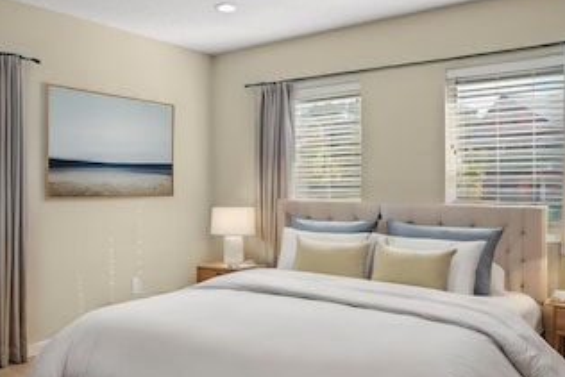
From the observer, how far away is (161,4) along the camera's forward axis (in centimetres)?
424

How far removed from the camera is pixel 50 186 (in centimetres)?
431

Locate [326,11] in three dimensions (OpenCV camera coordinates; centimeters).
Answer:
(32, -137, 458)

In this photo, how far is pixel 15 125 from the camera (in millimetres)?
3977

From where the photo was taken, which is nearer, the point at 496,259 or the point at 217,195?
the point at 496,259

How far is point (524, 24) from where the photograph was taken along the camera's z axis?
14.0 ft

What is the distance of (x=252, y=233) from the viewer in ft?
17.4

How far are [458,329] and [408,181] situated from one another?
2.22 m

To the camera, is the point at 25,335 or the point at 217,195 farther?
the point at 217,195

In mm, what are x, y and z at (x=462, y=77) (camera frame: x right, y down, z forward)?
(1322, -830, 4539)

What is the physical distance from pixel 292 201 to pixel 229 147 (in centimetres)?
102

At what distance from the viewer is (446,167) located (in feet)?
15.0

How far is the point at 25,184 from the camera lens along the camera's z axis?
4.06 metres

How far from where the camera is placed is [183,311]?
113 inches

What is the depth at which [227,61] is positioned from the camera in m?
5.78

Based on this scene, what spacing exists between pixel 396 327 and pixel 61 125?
305cm

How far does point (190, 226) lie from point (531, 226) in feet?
9.78

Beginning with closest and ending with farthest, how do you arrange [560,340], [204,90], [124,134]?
1. [560,340]
2. [124,134]
3. [204,90]

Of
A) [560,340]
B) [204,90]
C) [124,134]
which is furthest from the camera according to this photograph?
[204,90]

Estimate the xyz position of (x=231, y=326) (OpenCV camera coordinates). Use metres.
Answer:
(-0.24, 0.64, 2.66)

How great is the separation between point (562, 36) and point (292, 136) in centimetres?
220

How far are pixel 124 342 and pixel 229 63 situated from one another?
367cm
